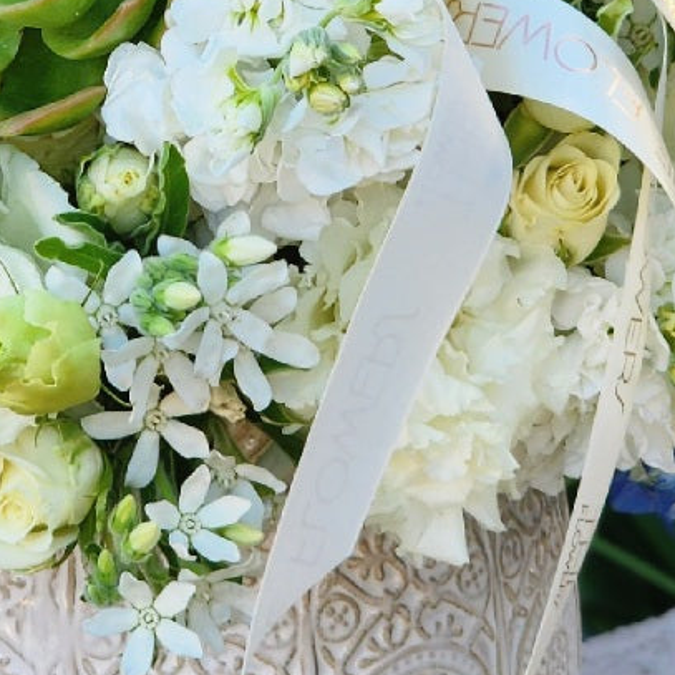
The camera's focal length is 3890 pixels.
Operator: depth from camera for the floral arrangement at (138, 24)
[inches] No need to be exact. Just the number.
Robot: 30
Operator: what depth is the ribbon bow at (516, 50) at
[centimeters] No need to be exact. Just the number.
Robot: 78
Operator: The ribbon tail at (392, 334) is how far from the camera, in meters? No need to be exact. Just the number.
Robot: 0.76
